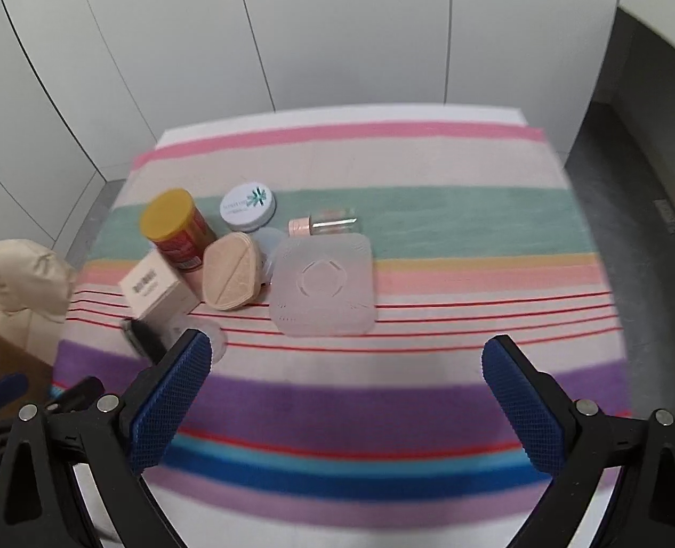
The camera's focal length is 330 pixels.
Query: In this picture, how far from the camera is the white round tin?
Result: 306 mm
